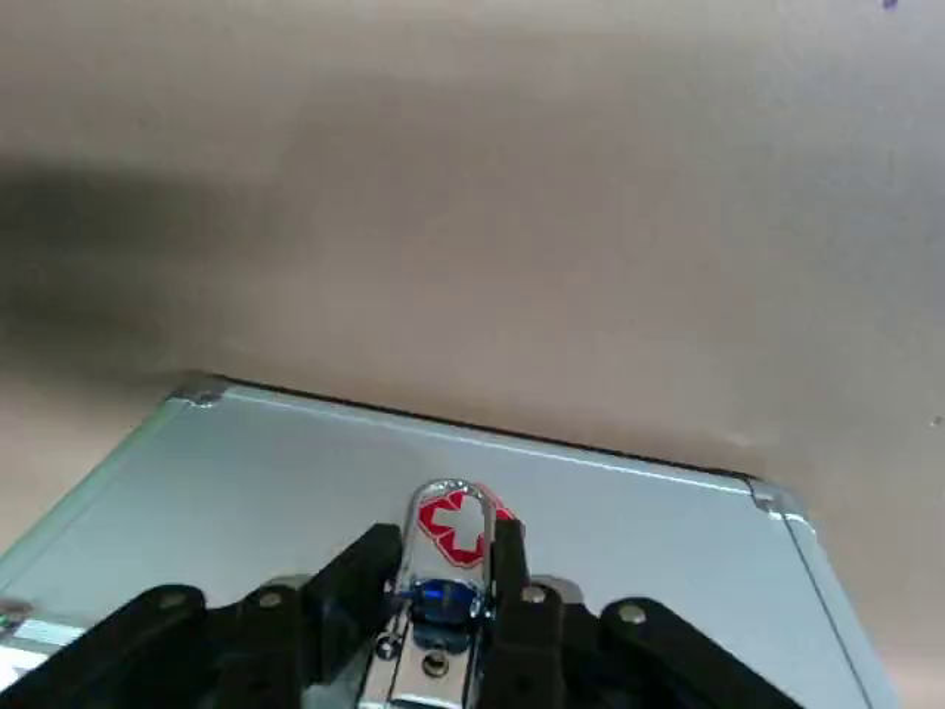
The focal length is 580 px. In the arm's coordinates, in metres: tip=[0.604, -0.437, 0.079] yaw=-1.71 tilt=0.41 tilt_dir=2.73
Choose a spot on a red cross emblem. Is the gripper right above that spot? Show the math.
Red cross emblem: pixel (440, 513)
Where the gripper would land: (444, 548)
Error right in the image ≈ -0.005 m
Error up in the image ≈ -0.007 m (measured in the arm's xy plane; from this camera angle, the point appears above the landing spot)
Image right, in the arm's axes = (cos(yaw), sin(yaw)) = (cos(-1.71), sin(-1.71)) = (-0.139, -0.990)
Image up, in the arm's axes = (-sin(yaw), cos(yaw)) = (0.990, -0.139)
Move = error right × image right + error up × image up = -0.005 × (-0.139, -0.990) + (-0.007) × (0.990, -0.139) = (-0.006, 0.006) m
New position = tip + move = (0.604, -0.437) + (-0.006, 0.006) = (0.598, -0.431) m
Length of the move = √((-0.006)² + 0.006²) = 0.008 m
Lined up (within 0.02 m)? 0.008 < 0.02, so yes
